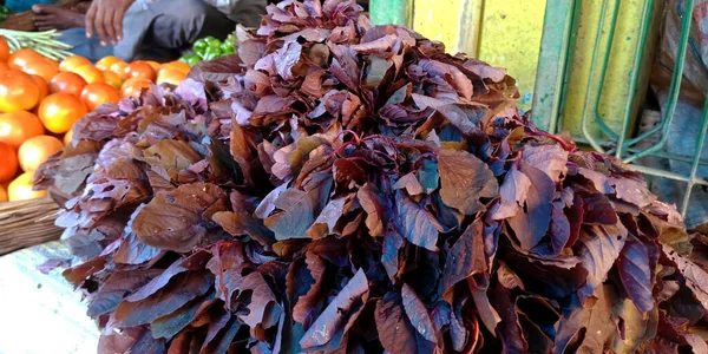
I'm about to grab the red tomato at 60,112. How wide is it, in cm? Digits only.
6.8
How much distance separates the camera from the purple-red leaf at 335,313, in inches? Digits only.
19.2
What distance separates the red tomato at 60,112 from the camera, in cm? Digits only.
98.9
